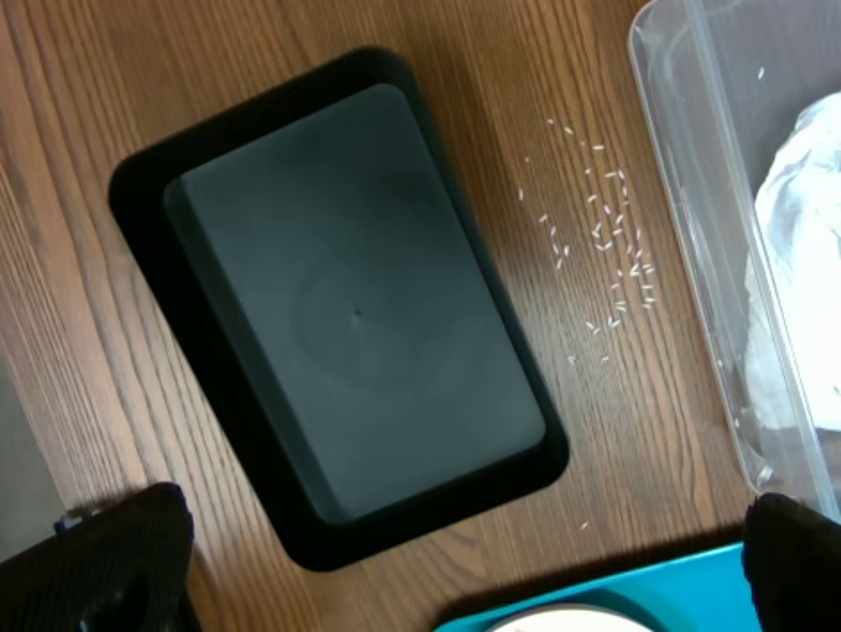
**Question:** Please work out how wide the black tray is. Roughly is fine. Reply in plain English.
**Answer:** 19 cm wide.

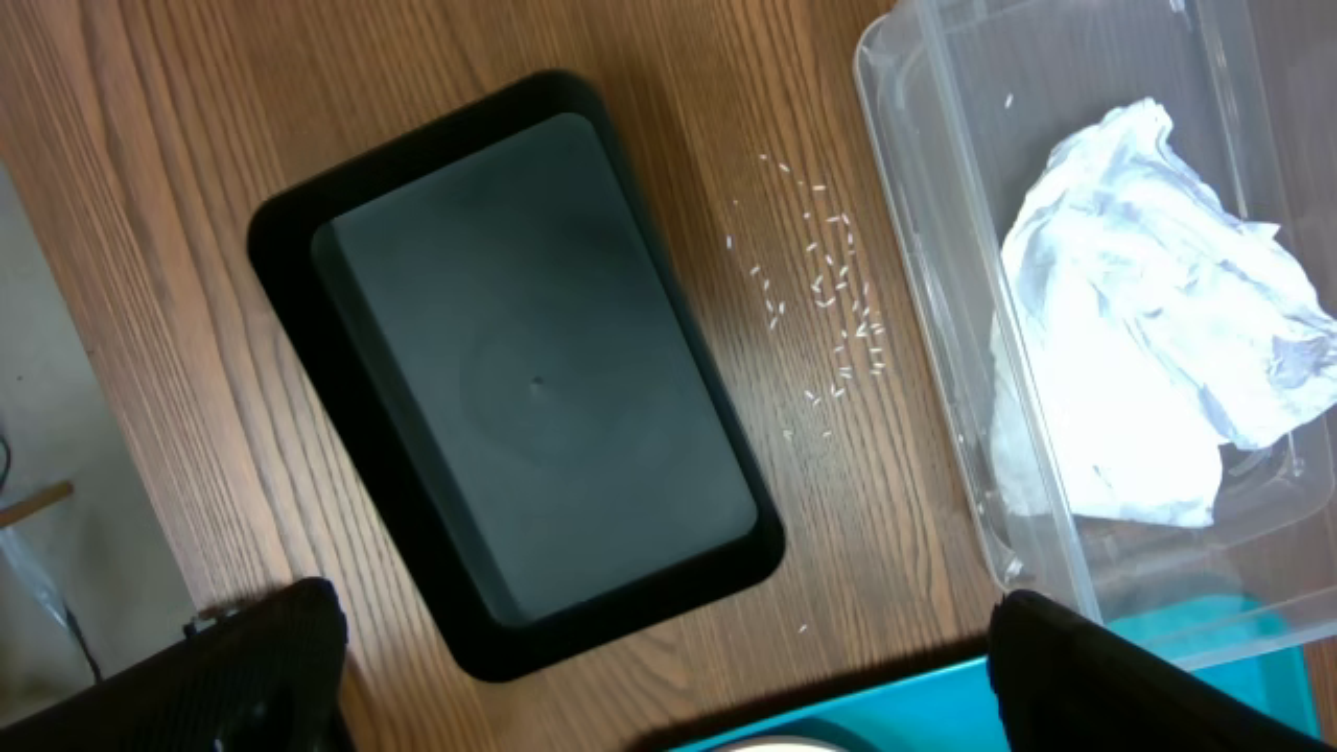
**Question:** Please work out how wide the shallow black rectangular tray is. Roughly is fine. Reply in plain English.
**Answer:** 19 cm wide.

